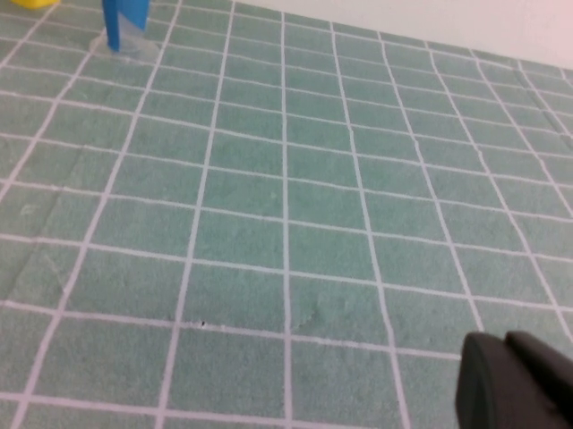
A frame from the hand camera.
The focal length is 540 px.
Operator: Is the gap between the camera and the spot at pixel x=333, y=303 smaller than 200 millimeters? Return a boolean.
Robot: false
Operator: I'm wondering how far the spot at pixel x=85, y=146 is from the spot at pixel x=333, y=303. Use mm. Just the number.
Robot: 173
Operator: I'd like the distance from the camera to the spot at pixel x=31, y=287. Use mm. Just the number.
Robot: 236
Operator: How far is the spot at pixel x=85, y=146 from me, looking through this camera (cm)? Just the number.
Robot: 32.0
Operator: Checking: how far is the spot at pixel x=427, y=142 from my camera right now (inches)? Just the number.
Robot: 16.1
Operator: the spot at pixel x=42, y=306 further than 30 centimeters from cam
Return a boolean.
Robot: false
